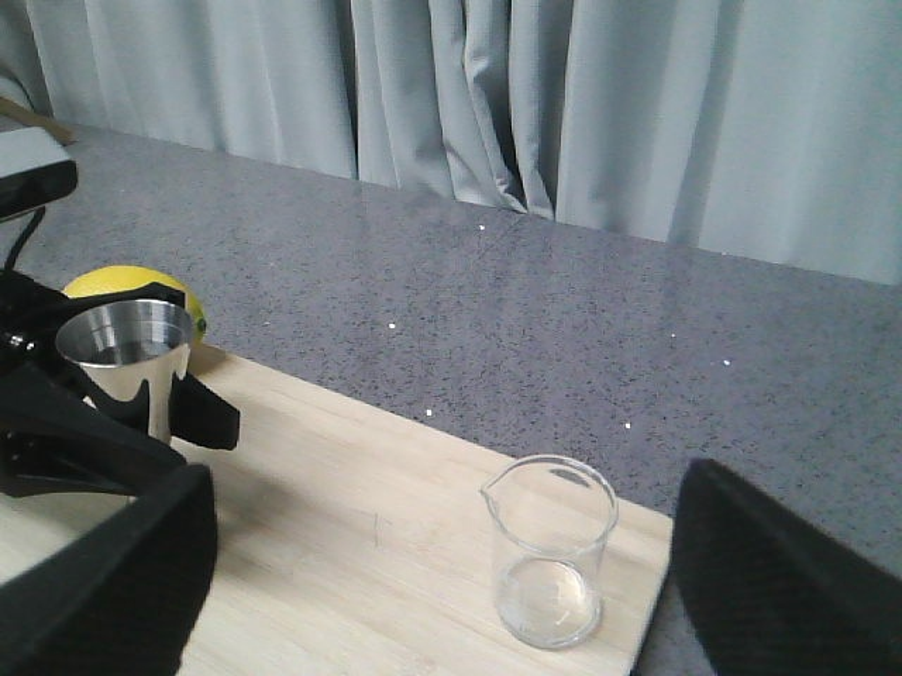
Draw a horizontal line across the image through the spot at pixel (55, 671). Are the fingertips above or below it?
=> Above.
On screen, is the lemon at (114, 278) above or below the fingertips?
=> Above.
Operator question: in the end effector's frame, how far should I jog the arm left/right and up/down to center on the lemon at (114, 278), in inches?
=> Left: 7.7 inches, then down: 1.8 inches.
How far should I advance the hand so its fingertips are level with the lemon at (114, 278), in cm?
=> 29.3 centimeters.
